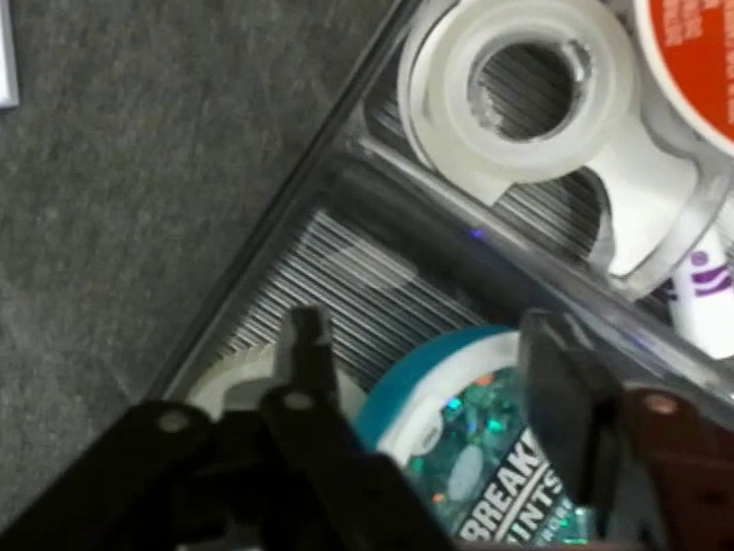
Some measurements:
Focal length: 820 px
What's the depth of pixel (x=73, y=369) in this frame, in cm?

21.3

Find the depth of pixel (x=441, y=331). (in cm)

22.3

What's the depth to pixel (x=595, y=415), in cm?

13.6

